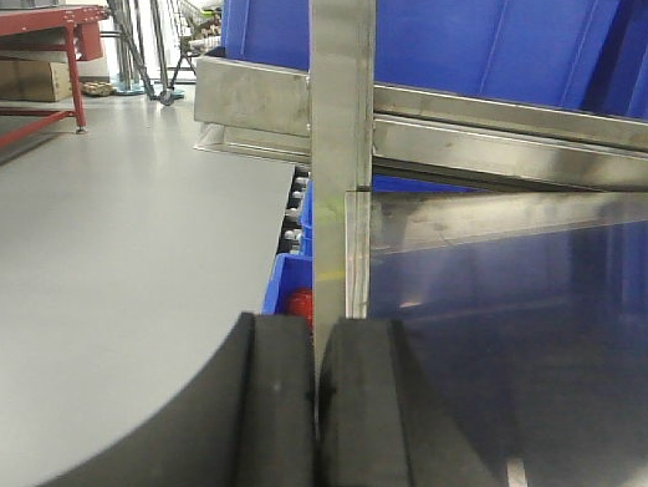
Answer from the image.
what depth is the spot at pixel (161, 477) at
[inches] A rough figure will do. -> 3 inches
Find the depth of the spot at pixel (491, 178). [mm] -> 662 millimetres
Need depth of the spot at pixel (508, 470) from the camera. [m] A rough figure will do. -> 0.29 metres
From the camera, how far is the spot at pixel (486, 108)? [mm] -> 662 millimetres
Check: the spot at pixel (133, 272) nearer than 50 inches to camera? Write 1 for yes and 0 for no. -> 0
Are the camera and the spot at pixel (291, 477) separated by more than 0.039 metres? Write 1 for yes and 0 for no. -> 1
